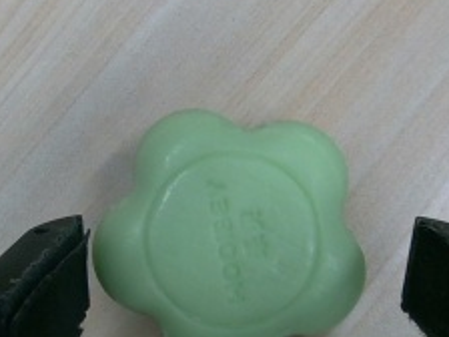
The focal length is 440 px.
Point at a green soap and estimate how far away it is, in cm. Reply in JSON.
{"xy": [227, 253], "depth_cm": 9.6}
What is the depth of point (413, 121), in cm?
13.2
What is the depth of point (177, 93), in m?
0.134
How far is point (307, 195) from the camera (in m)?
0.098
